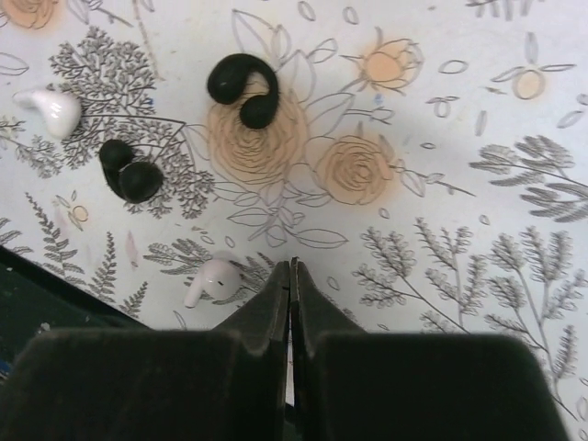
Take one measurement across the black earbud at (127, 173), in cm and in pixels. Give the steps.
Physical size ≈ 2.7 cm
Opposite edges: (99, 152), (153, 193)
Size in pixels = sqrt((153 - 99)^2 + (193 - 152)^2) = 68 px
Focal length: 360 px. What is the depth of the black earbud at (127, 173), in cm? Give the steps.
Distance = focal length * physical size / size in pixels = 360 * 2.7 / 68 = 14.3 cm
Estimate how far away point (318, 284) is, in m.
0.15
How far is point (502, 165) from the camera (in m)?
0.13
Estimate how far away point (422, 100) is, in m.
0.13
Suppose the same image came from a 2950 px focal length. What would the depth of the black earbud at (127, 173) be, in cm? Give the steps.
Distance = focal length * physical size / size in pixels = 2950 * 2.7 / 68 = 117.1 cm
